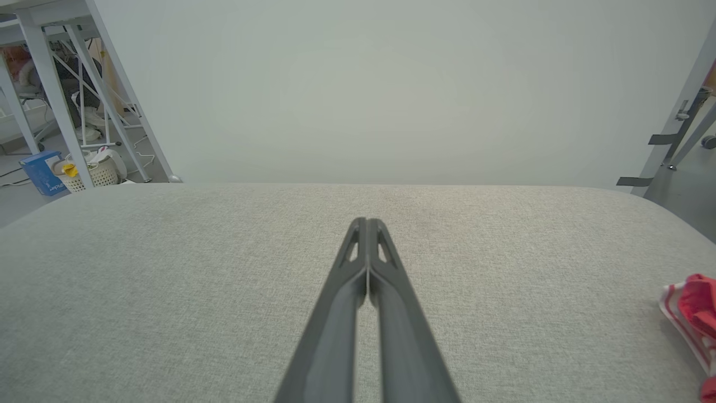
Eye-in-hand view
- Say the depth of the spot at pixel (557, 383). Give it in centimeters.
- Roughly 17.9 cm.
- camera to the spot at pixel (425, 45) distance pls
Give it in centimeters.
- The spot at pixel (425, 45) sits about 45.5 cm away.
- Guess how far the spot at pixel (619, 179) is from the lens. Give it in centimeters.
- Its depth is about 50.0 cm.
